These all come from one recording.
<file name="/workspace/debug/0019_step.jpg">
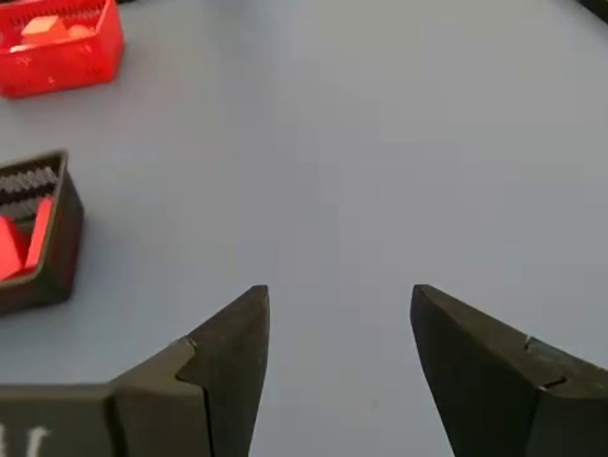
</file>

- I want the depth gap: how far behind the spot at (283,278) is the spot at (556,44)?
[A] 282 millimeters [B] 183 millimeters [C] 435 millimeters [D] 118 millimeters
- [D] 118 millimeters
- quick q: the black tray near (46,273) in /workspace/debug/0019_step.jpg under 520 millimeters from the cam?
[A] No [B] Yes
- [B] Yes
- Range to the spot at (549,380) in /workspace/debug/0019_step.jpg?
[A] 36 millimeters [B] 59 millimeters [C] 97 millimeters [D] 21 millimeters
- [B] 59 millimeters
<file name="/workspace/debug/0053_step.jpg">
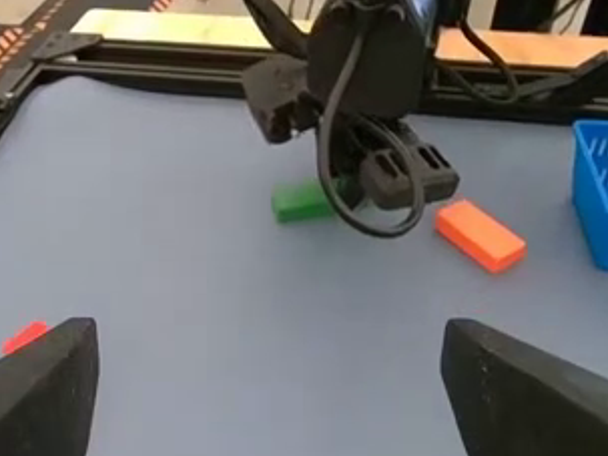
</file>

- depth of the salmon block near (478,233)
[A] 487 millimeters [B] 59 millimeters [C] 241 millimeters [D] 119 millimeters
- [A] 487 millimeters
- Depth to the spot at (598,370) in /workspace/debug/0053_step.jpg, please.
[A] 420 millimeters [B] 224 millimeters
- [A] 420 millimeters
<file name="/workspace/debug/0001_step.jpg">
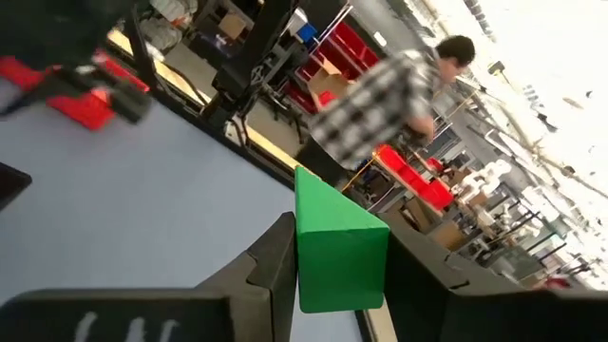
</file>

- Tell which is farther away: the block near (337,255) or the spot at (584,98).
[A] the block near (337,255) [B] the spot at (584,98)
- [B] the spot at (584,98)
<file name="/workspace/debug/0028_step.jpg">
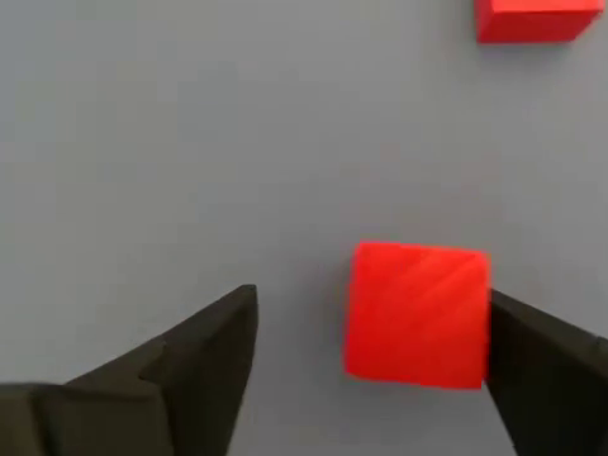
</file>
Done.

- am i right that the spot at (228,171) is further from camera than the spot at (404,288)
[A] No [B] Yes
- [B] Yes
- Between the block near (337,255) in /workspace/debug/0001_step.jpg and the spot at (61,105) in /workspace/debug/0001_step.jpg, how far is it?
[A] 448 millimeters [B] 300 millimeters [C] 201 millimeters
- [A] 448 millimeters
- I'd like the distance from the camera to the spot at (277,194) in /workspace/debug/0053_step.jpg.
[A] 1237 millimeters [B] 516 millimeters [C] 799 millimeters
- [B] 516 millimeters
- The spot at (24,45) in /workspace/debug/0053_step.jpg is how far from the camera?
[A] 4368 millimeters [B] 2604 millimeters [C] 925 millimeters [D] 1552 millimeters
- [B] 2604 millimeters
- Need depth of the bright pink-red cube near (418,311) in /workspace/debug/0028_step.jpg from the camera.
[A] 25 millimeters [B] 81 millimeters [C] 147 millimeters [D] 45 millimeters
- [B] 81 millimeters
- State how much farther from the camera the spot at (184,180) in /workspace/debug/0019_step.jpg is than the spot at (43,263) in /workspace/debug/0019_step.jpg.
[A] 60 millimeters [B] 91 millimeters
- [B] 91 millimeters
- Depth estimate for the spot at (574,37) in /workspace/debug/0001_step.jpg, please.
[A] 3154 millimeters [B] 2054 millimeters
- [A] 3154 millimeters
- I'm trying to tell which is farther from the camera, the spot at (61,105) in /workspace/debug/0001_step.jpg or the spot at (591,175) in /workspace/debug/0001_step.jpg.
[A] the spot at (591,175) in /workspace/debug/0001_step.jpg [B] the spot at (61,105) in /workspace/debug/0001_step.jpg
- [A] the spot at (591,175) in /workspace/debug/0001_step.jpg
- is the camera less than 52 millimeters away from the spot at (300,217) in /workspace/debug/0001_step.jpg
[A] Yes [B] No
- [B] No
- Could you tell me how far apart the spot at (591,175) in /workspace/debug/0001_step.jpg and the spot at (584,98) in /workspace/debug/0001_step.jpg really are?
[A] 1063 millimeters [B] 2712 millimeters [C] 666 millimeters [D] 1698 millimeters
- [A] 1063 millimeters
